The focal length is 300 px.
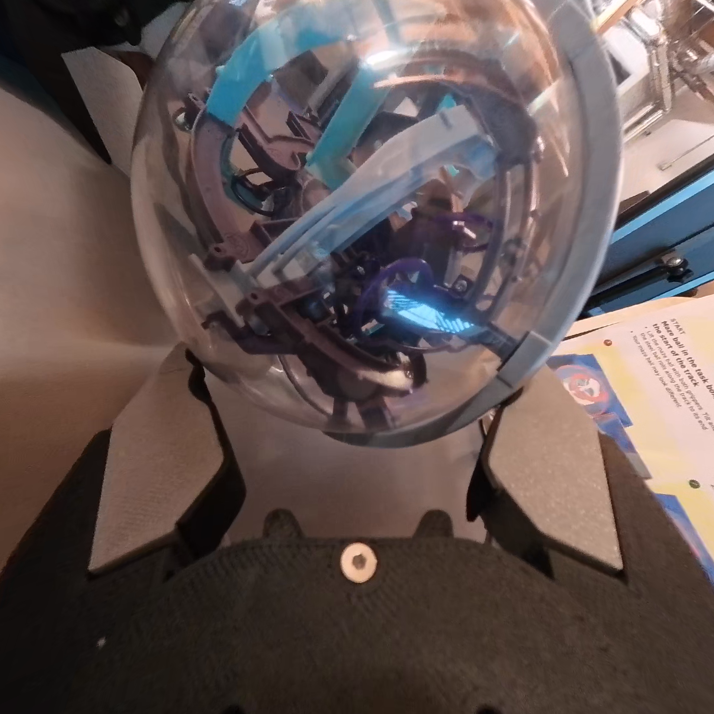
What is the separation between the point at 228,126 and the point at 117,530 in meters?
0.10

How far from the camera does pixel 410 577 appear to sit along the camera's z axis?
0.05 meters

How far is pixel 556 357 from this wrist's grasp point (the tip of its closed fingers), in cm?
26.2

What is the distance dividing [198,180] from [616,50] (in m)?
7.86

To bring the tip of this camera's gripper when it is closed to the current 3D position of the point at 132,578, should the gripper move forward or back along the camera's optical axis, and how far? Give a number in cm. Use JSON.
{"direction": "back", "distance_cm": 10.2}

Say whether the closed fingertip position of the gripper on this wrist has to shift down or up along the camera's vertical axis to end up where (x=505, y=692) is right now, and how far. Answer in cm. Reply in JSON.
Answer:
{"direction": "down", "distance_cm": 5.6}

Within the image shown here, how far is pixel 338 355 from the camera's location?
0.09 metres

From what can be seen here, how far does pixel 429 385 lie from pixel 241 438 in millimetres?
145

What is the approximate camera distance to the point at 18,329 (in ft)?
0.47

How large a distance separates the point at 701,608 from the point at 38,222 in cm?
28.8

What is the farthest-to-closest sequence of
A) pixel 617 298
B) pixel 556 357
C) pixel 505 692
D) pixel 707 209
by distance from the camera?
pixel 617 298 > pixel 707 209 > pixel 556 357 > pixel 505 692

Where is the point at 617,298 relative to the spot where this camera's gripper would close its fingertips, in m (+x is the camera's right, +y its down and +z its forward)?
(0.520, -0.102, 0.445)

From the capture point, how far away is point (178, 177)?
8.6 cm

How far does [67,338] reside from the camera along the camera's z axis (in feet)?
0.51

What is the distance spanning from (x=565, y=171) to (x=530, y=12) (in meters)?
0.04

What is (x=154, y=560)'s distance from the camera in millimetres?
54

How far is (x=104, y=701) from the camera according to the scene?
0.121 feet

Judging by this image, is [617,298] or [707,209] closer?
[707,209]

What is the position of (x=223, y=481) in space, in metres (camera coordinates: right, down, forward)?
(-0.030, 0.028, 0.067)

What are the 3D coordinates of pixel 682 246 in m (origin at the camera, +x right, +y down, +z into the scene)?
(0.562, -0.190, 0.517)

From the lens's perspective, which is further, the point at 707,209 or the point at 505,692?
the point at 707,209

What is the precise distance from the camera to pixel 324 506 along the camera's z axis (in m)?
0.20

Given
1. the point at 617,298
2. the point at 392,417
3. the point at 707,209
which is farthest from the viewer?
the point at 617,298

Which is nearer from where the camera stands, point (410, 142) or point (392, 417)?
point (410, 142)

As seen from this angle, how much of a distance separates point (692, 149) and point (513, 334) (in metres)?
7.70

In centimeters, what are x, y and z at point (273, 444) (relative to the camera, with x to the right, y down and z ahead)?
(-5.6, 5.8, 20.0)

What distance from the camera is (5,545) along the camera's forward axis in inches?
4.58
